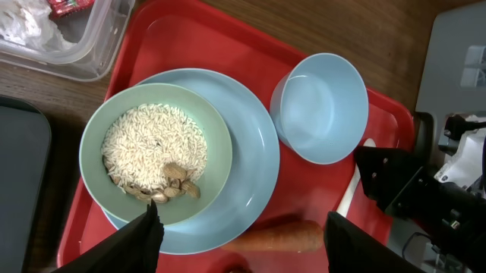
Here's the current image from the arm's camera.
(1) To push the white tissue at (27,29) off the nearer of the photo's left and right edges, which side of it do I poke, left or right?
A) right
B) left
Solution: A
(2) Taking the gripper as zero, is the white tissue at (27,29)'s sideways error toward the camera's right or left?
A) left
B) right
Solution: A
